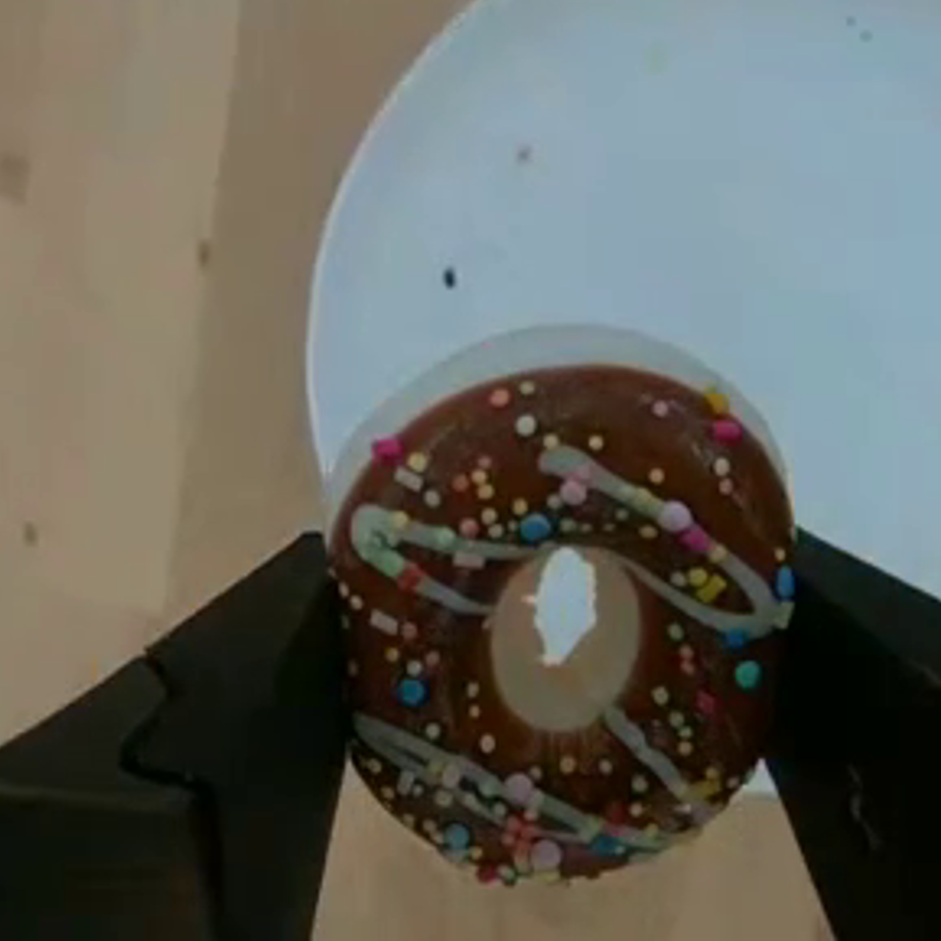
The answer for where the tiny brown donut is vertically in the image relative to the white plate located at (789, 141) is down.
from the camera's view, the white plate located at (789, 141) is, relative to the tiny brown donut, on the right.
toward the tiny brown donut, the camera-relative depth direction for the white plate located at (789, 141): closer
